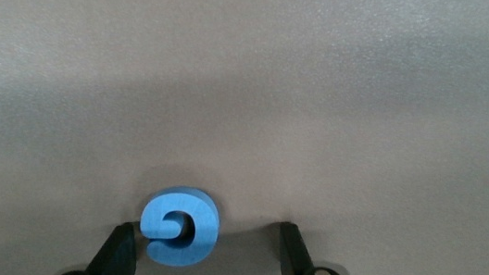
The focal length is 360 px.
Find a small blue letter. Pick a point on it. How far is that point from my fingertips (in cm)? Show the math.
Where the fingertips would meet: pixel (206, 239), depth ≈ 16.4 cm
Small blue letter: pixel (175, 206), depth ≈ 14.4 cm
Forward = object depth - fingertip depth = 14.4 - 16.4 = -2.0 cm
Right of the fingertips ≈ -1.1 cm
Down from the fingertips ≈ -2.0 cm
Straight-line distance = √(forward² + right² + down²) = √((-2.0)² + (-1.1)² + (-2.0)²) = 3.0 cm
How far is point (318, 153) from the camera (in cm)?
14.9
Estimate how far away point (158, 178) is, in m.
0.15
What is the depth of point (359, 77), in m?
0.14
